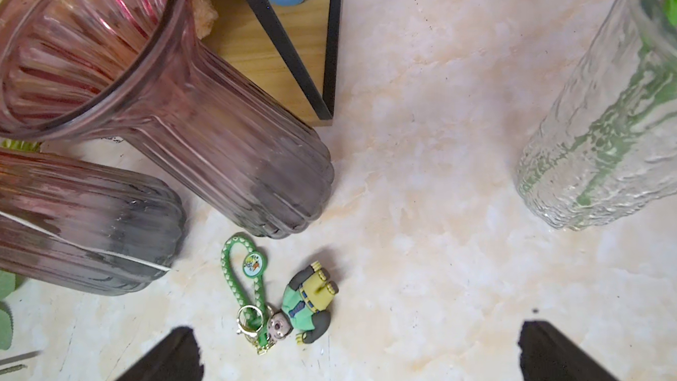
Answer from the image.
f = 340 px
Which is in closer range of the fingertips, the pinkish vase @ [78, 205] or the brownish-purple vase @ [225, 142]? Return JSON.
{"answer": "brownish-purple vase"}
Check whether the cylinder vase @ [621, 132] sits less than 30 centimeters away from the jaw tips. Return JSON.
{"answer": true}
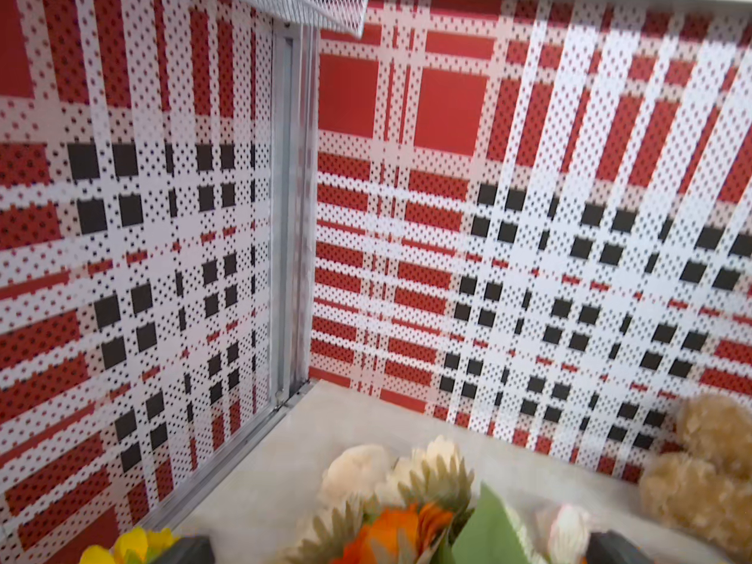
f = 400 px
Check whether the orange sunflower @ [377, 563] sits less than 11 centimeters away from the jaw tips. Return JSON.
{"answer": false}
